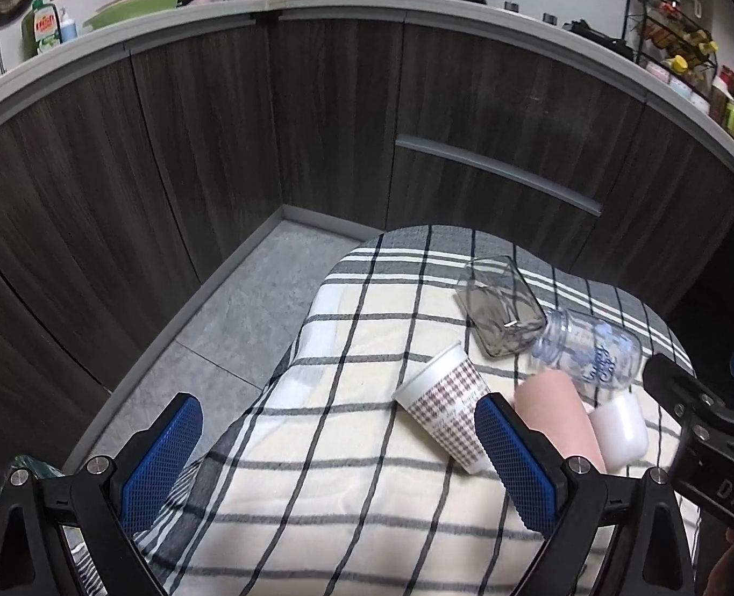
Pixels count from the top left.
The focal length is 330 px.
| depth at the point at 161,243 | 66 cm |
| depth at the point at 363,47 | 64 cm |
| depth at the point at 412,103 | 72 cm |
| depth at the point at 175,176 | 62 cm |
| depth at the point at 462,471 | 24 cm |
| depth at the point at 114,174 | 46 cm |
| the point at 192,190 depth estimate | 70 cm |
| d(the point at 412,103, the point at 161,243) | 70 cm |
